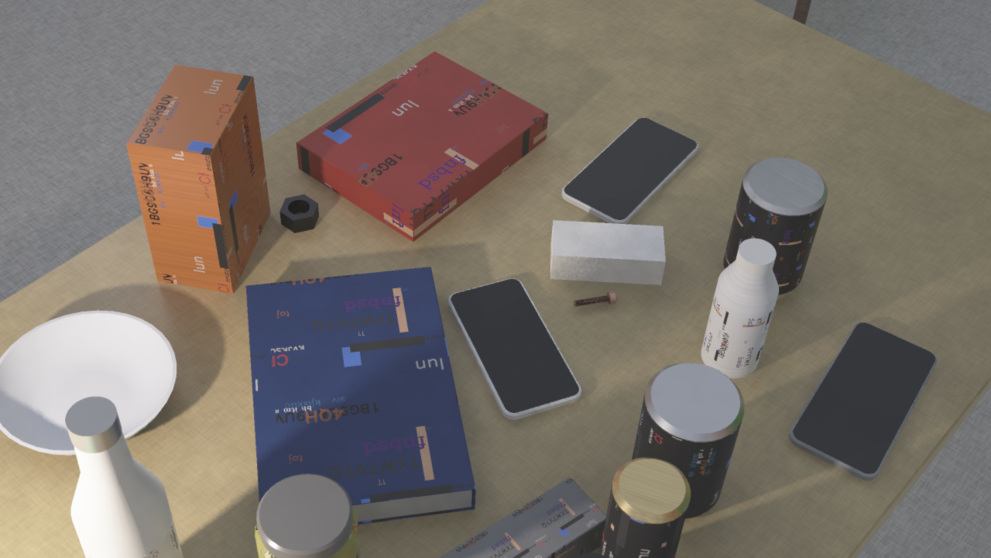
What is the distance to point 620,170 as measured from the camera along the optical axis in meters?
1.258

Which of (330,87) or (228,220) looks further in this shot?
(330,87)

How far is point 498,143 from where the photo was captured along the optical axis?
1238mm

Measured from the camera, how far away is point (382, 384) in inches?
40.72

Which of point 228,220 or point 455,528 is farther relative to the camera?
point 228,220

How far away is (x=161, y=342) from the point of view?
1056 mm

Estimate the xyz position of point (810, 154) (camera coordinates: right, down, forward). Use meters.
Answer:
(0.325, -0.128, 1.299)

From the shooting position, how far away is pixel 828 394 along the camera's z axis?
1.071 meters

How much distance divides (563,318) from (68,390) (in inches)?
16.82

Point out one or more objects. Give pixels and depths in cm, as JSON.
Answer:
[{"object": "can", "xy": [691, 427], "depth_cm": 91.4}, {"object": "box", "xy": [201, 177], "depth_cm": 103.6}]

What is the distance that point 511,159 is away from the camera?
49.64 inches

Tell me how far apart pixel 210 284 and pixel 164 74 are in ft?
4.869

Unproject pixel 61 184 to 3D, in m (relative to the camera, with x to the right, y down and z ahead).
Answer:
(-0.781, -0.171, 2.273)

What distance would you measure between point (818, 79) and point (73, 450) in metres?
0.870

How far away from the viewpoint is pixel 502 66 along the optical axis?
4.535 ft

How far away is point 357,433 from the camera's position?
99.9cm

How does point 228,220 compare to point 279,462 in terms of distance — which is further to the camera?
point 228,220

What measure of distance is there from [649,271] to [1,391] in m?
0.564
